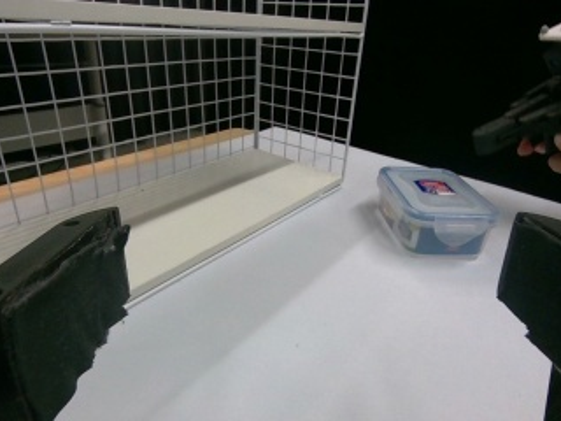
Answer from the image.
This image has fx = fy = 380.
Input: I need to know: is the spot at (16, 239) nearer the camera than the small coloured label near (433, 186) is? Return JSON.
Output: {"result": true}
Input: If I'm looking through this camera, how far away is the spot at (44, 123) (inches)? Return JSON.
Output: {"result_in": 17.6}
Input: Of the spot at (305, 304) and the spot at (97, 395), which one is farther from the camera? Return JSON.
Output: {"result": "spot at (305, 304)"}
